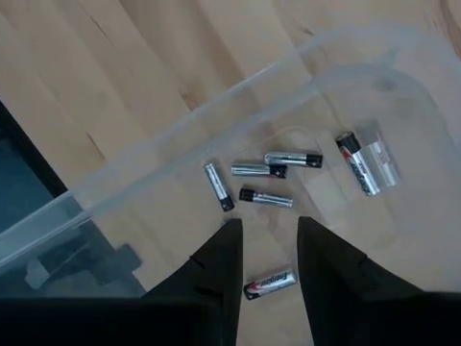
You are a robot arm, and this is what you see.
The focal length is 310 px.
The side offset from the fingertips to the slim silvery cylindrical battery at 222,193 works out to 20 mm to the left.
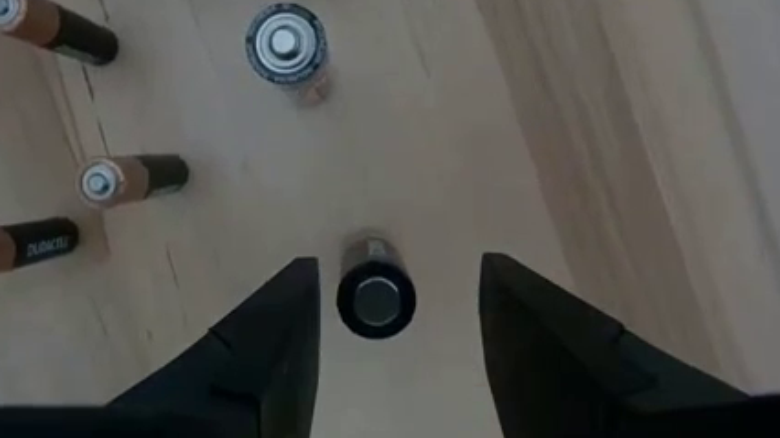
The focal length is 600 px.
The side offset from the fingertips to the copper battery at 22,15 works out to 68 mm to the left.
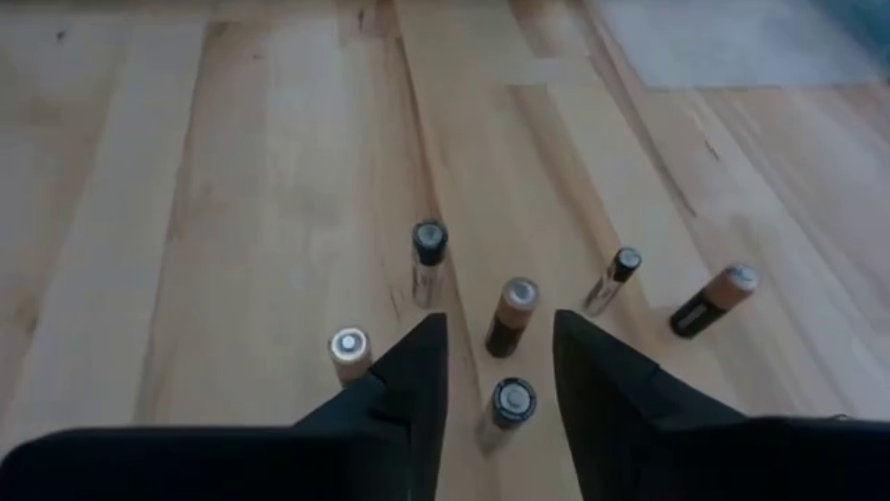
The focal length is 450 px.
The side offset from the fingertips to the copper battery at 351,343 works out to 42 mm to the left.
